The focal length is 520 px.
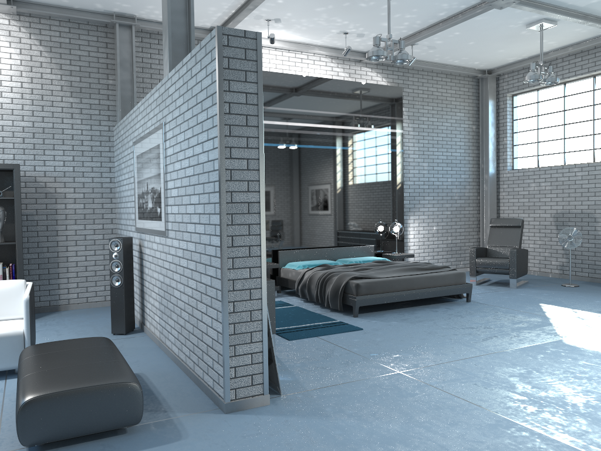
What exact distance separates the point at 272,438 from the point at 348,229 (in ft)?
20.2

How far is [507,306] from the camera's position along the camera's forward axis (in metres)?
6.79

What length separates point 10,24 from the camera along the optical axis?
21.9 ft

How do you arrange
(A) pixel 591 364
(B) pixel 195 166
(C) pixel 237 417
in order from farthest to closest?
1. (A) pixel 591 364
2. (B) pixel 195 166
3. (C) pixel 237 417

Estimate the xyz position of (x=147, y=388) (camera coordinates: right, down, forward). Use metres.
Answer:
(-1.15, 1.22, 3.90)

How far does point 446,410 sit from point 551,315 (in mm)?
3522

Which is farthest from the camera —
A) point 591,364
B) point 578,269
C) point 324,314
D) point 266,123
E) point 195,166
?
point 578,269

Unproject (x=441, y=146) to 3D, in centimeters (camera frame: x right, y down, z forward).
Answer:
(273, -153, 1010)

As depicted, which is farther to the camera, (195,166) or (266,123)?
(266,123)

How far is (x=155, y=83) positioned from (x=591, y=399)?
6585mm

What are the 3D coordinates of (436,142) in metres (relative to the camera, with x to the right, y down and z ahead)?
(2.64, -1.61, 10.06)

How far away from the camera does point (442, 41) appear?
8.46m

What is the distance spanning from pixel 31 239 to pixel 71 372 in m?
4.30

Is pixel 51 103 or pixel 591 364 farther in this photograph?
pixel 51 103

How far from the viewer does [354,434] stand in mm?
3045

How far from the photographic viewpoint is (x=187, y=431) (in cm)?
313

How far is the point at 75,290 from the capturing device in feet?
23.3

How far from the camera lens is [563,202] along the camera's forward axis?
922cm

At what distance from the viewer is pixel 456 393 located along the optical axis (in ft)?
12.1

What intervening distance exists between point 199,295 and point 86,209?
4.05 metres

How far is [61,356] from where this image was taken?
3532 mm

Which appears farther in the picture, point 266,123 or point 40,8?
point 266,123

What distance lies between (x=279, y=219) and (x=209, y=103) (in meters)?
4.91
